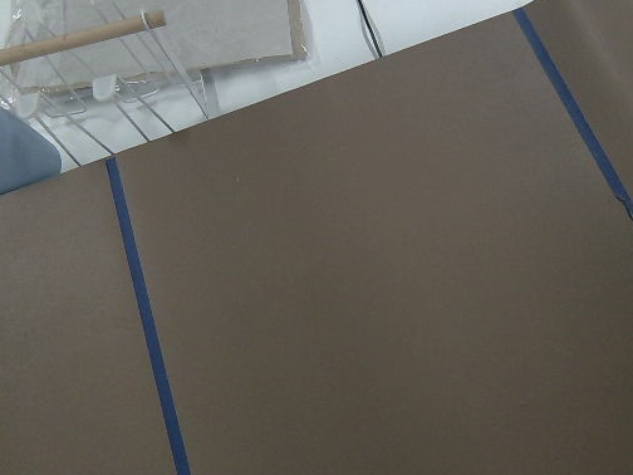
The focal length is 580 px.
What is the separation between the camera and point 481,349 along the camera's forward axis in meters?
0.453

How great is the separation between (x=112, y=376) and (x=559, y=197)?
395 mm

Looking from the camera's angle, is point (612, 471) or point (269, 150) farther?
point (269, 150)

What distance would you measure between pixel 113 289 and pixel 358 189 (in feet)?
0.740

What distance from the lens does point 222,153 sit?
0.528 m

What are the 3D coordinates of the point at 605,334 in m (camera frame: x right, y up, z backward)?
(0.223, -0.075, -0.444)

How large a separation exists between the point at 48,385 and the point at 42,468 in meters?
0.063

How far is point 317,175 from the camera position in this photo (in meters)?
0.511

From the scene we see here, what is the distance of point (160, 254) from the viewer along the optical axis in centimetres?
51.0

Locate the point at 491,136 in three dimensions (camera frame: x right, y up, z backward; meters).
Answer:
(0.152, 0.088, -0.500)

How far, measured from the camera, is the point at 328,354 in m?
0.468

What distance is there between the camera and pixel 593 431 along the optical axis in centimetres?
42.7

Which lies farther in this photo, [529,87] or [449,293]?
[529,87]

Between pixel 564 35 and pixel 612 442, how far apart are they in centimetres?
34.6

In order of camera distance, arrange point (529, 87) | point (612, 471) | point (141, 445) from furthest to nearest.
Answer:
1. point (529, 87)
2. point (141, 445)
3. point (612, 471)

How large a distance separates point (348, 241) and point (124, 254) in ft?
0.638

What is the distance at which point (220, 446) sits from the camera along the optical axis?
0.460 meters

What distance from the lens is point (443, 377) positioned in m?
0.451

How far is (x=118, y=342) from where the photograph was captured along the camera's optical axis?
49.4 cm

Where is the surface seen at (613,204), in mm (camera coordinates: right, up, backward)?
(244, 27, -470)

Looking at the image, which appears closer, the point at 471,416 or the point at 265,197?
the point at 471,416

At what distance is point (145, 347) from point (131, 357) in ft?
0.044

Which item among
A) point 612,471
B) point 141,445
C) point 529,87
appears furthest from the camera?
point 529,87
